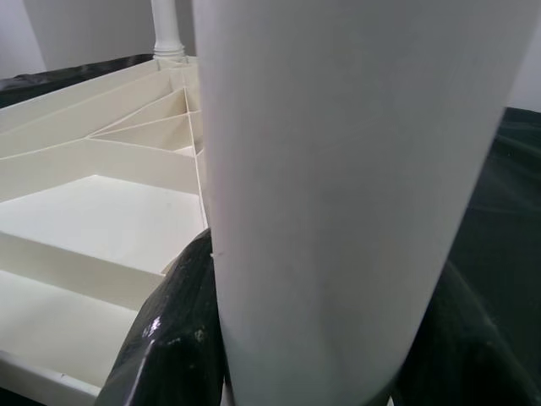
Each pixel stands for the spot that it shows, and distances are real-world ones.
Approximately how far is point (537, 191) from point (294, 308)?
29.5 cm

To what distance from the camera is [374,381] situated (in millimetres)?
59

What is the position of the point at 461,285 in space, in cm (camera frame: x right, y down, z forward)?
(3.4, 1.5, 6.0)

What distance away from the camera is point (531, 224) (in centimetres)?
22.9

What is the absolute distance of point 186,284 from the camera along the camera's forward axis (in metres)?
0.062

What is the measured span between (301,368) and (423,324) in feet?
0.074

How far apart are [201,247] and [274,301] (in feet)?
0.076

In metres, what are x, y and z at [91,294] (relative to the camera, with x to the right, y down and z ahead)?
(-0.087, 0.047, 0.166)

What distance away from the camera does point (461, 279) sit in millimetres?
62

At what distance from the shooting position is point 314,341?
54 millimetres

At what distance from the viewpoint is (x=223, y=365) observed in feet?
0.214

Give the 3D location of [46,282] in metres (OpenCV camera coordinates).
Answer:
(-0.116, 0.043, 0.176)

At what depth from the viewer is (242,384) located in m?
0.064

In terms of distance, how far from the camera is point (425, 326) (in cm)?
5.8

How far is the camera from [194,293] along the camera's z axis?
0.061 m
